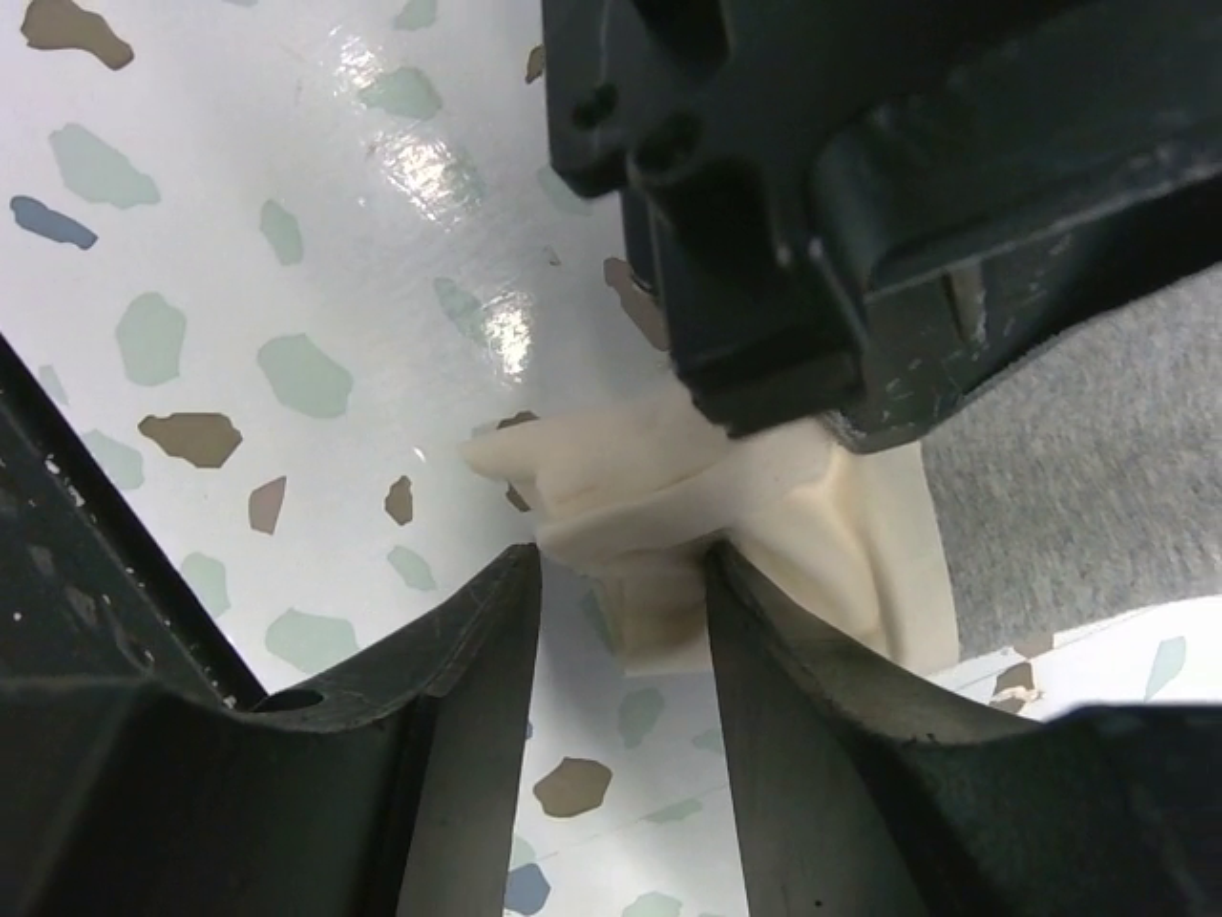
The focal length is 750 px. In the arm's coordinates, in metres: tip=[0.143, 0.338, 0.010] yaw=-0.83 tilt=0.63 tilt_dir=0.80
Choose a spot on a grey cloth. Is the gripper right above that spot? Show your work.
Grey cloth: at (1075, 482)
Where the gripper would land: (619, 560)
Error right in the picture ≈ 0.083 m
Error up in the picture ≈ 0.019 m
Picture right, in the arm's axes = (cos(yaw), sin(yaw)) = (cos(-0.83), sin(-0.83)) = (0.675, -0.738)
Picture up, in the arm's axes = (-sin(yaw), cos(yaw)) = (0.738, 0.675)
Move = error right * picture right + error up * picture up = 0.083 * (0.675, -0.738) + 0.019 * (0.738, 0.675) = (0.070, -0.048) m
New position = tip + move = (0.143, 0.338) + (0.070, -0.048) = (0.213, 0.290) m
Length of the move = sqrt(0.070^2 + (-0.048)^2) = 0.085 m
Lined up (within 0.02 m)? 0.085 >= 0.02, so no
